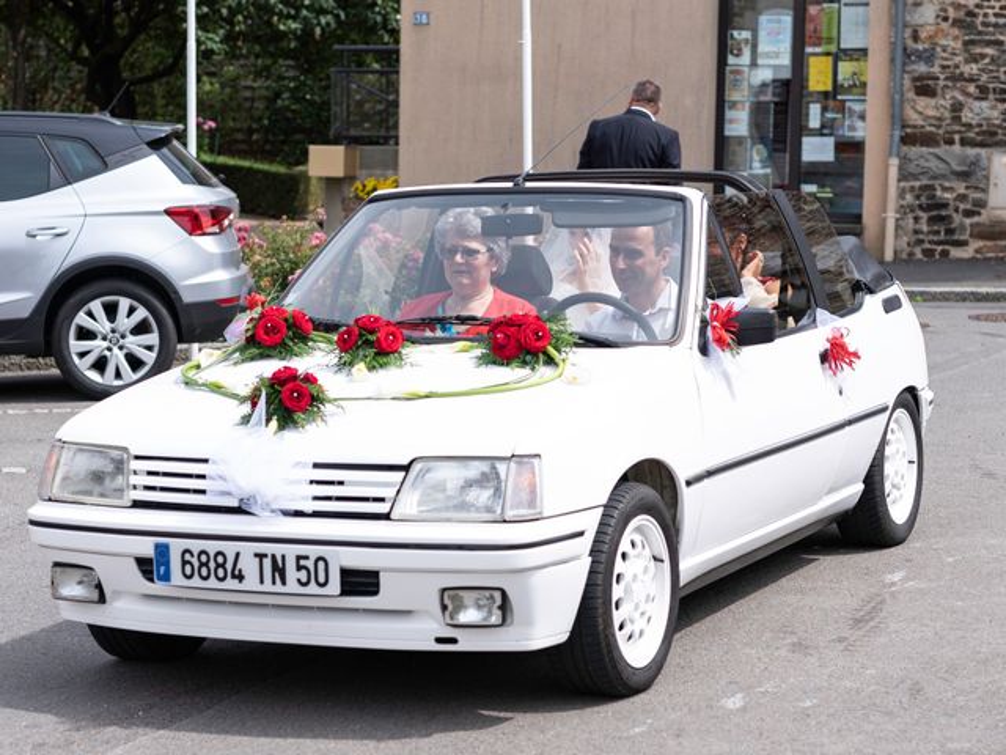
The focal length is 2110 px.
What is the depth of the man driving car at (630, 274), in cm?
687.5
